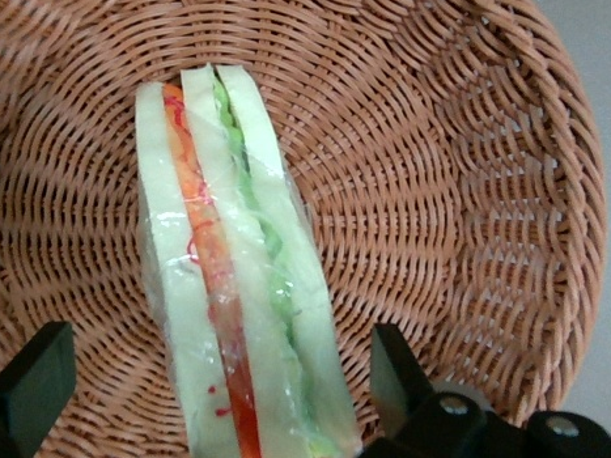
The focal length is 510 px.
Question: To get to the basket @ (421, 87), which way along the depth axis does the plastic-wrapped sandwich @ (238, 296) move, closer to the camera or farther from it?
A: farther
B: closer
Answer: A: farther

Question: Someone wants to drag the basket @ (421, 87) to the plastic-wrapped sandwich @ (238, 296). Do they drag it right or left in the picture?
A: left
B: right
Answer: A: left

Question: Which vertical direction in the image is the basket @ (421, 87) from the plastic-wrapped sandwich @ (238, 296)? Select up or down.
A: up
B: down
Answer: A: up

